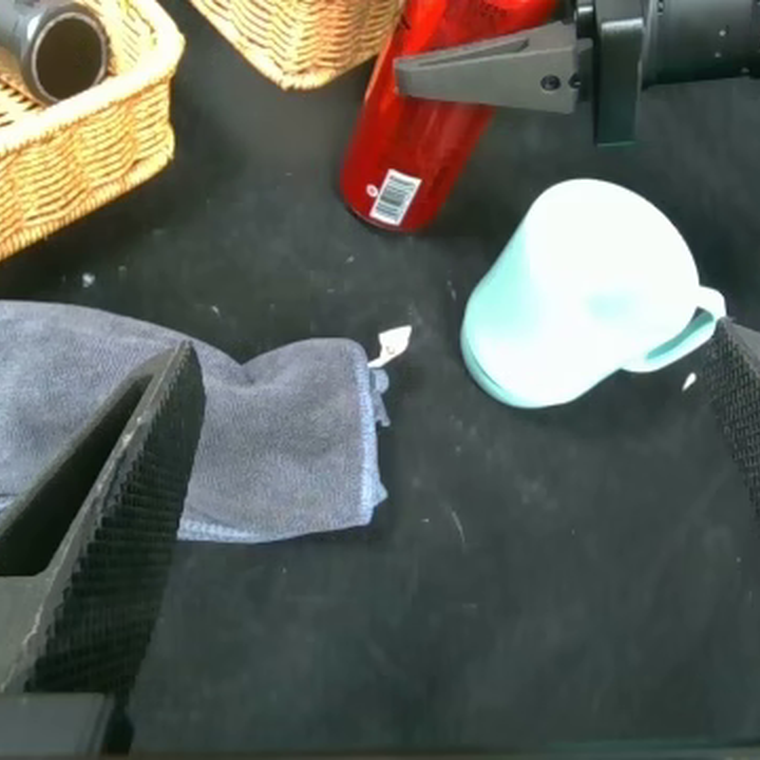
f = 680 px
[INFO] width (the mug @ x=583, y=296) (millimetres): 78
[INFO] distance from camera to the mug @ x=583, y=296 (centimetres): 27.6
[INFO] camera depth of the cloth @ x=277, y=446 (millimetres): 253
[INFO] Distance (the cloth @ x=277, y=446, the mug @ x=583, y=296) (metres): 0.135
